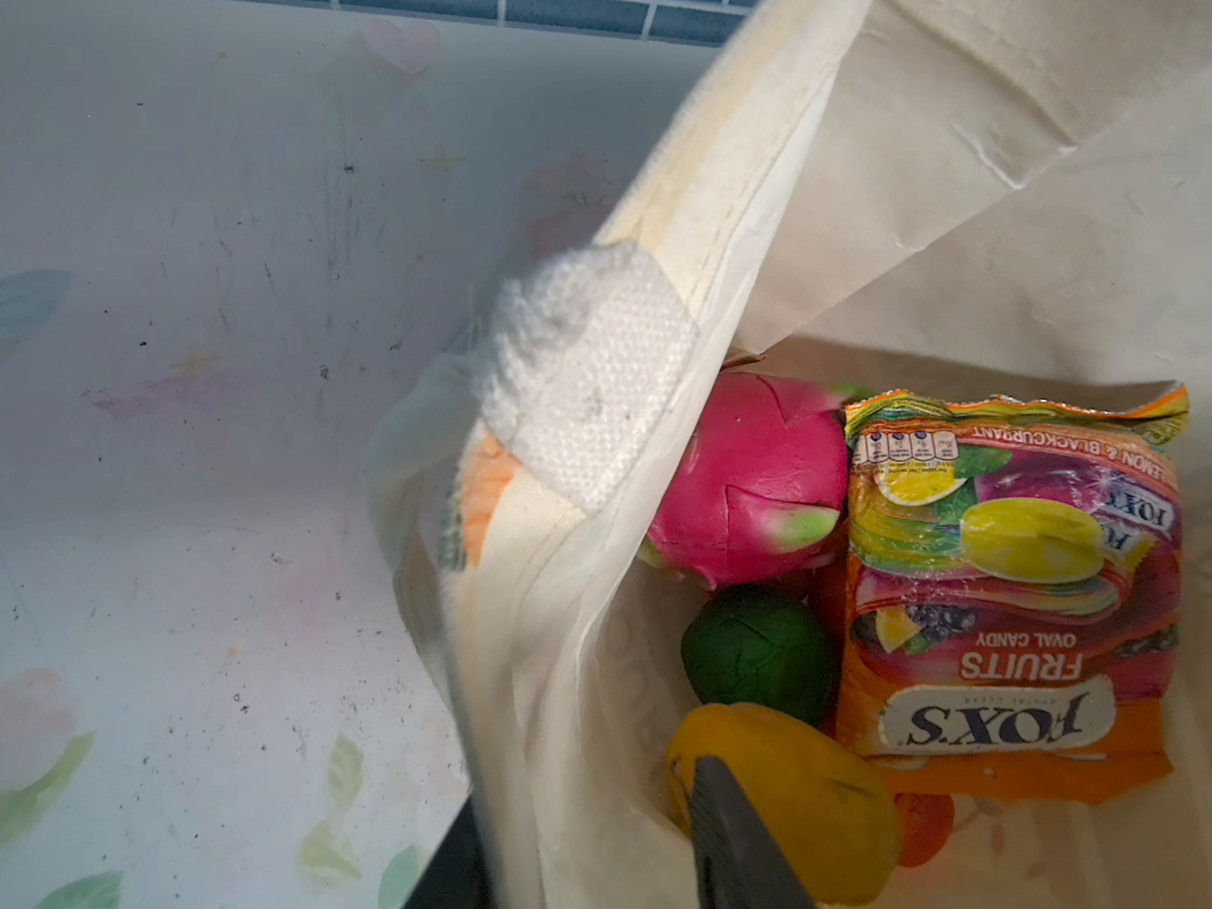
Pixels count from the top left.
Operator: Trimming the image upward from its lower edge, which of the dragon fruit located at 744,488 or the green fruit located at 757,656 is the last to be trimmed off?
(a) the green fruit (b) the dragon fruit
Robot: b
Operator: To make the white handle as far from the camera as the dragon fruit located at 744,488, which way would the white handle need to move, toward the camera or away from the camera?
(a) toward the camera (b) away from the camera
Robot: b
